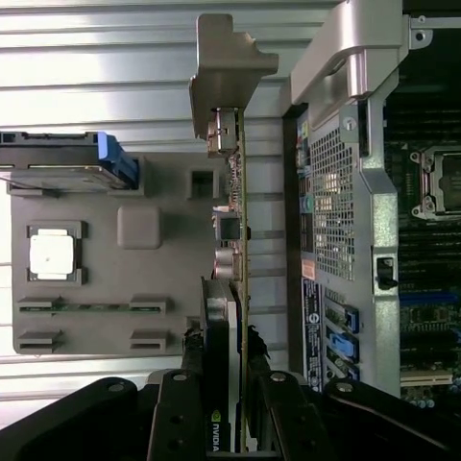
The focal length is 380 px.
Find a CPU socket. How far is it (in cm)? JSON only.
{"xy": [460, 184], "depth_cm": 38.2}
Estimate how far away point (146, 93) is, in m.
0.392
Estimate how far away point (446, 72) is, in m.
0.325
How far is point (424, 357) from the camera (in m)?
0.388
